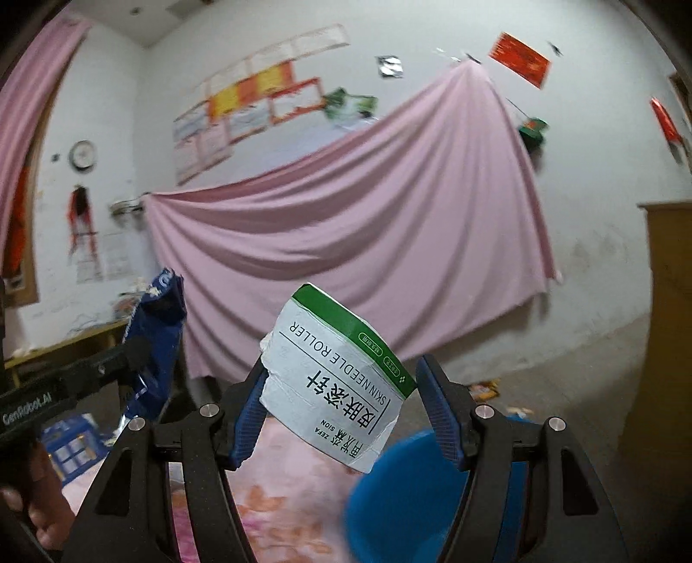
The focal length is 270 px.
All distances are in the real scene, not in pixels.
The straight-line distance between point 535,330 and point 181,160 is 204 cm.
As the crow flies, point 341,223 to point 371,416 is 100 cm.
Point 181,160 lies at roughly 119 cm from the camera.
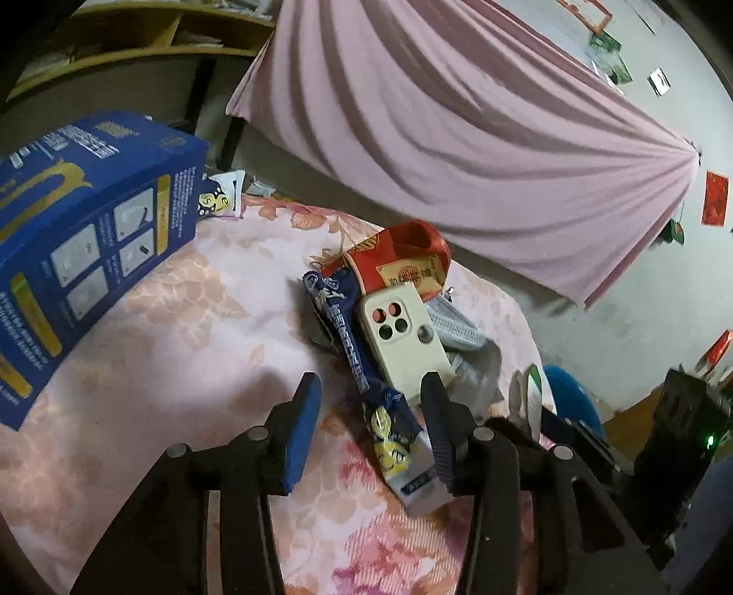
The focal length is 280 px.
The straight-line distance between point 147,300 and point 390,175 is 95 cm.
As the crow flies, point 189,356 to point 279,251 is 11 cm.
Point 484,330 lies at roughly 30 cm from the camera.
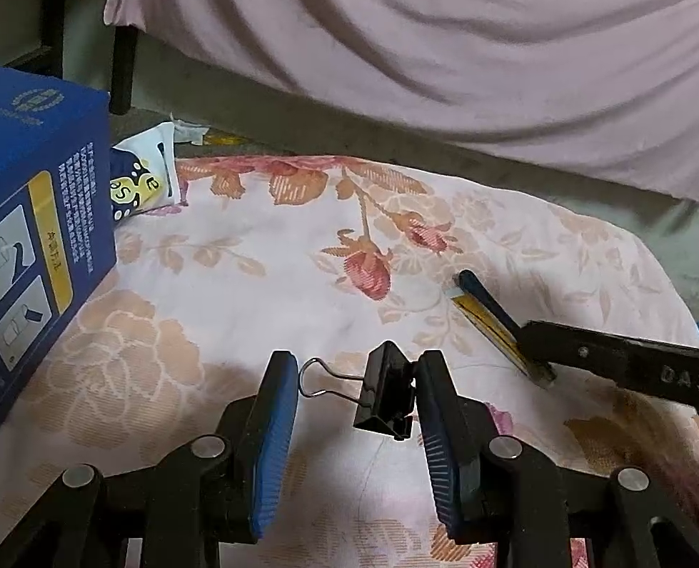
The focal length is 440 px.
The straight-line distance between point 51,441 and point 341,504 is 9 cm.
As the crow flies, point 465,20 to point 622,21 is 40 cm.
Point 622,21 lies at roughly 75 cm from the camera.
